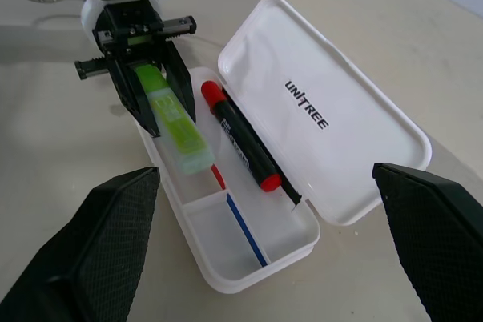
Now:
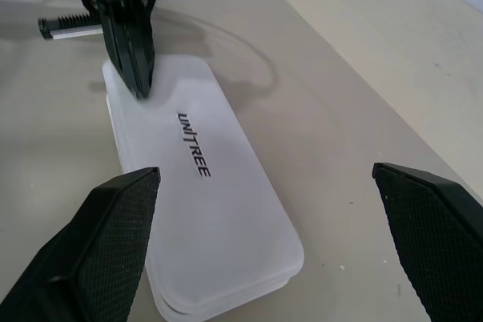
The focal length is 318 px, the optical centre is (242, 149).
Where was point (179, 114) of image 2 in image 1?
moved
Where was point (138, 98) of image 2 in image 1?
moved
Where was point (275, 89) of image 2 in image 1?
hidden
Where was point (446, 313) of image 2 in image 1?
on the gripper
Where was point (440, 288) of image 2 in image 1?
on the gripper
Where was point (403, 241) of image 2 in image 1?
on the gripper
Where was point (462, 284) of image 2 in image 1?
on the gripper
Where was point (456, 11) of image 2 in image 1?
out of view
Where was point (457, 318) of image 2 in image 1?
on the gripper
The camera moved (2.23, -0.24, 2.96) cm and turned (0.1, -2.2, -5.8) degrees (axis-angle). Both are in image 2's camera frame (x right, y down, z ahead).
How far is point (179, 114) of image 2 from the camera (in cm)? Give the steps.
In image 1: it moved, so can't triangulate
Depth by eye ≈ 23.2 cm
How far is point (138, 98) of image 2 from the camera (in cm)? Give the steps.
In image 1: it moved, so can't triangulate
Depth by eye ≈ 23.2 cm
